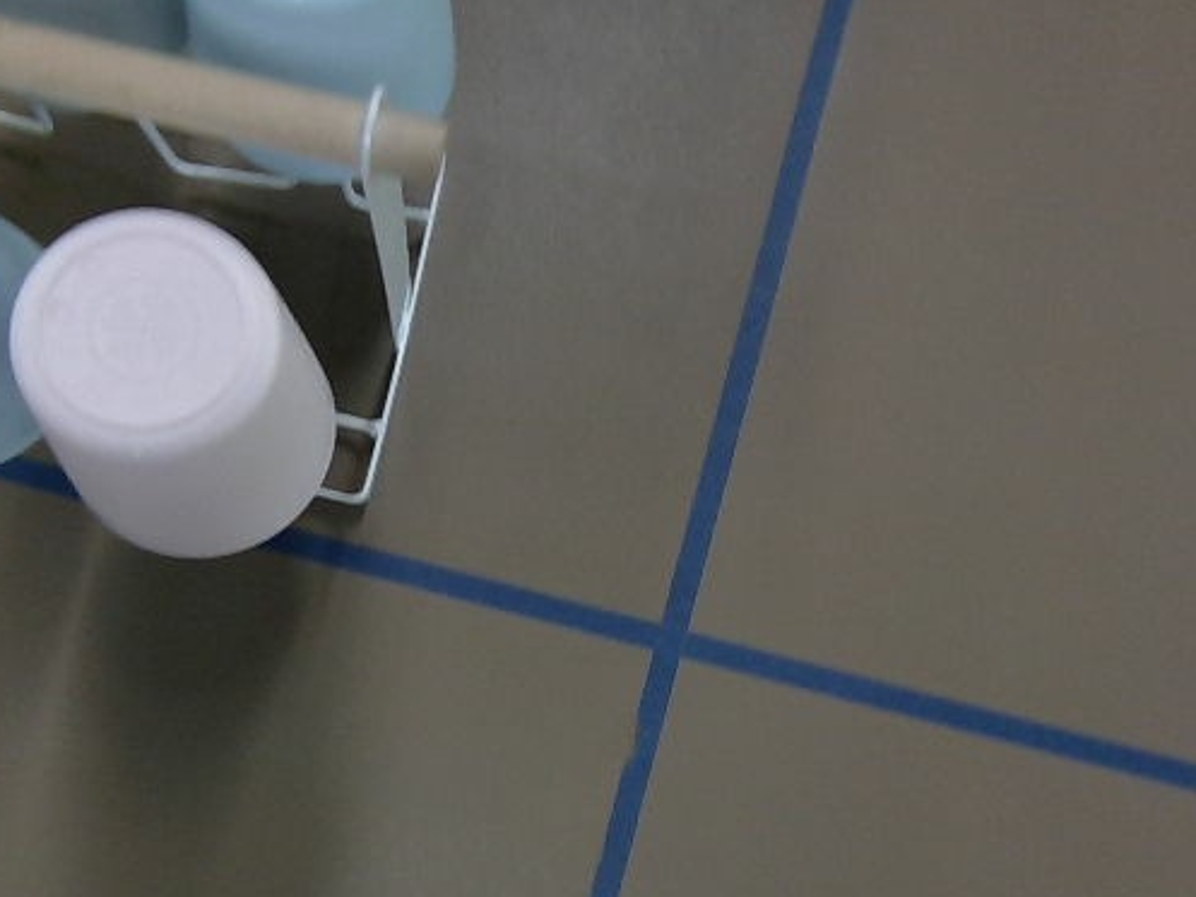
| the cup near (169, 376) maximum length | 0.085 meters. |
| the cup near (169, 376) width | 0.058 meters. |
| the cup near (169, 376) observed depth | 0.231 meters. |
